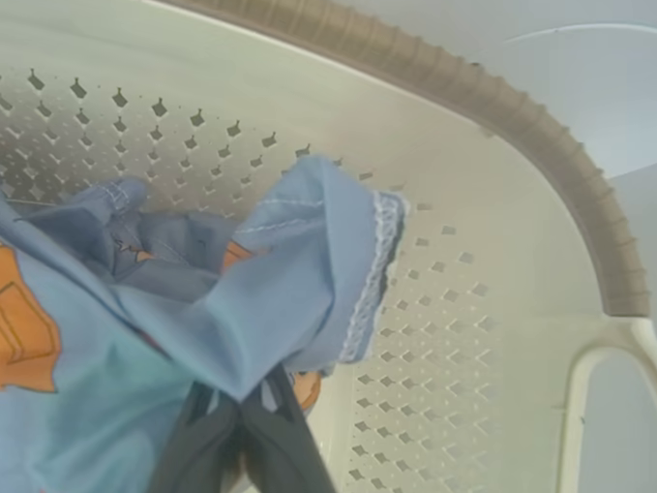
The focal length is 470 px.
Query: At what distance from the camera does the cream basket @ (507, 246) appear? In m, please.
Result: Approx. 0.168 m.
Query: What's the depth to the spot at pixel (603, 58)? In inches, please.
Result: Approx. 8.8 in.
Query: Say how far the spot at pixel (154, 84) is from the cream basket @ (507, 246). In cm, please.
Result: Approx. 13.0 cm.
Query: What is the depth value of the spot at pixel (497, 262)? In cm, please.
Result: Approx. 17.2 cm.
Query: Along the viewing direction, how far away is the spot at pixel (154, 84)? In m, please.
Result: Approx. 0.156 m.
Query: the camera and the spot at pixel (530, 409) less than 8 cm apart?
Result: No.
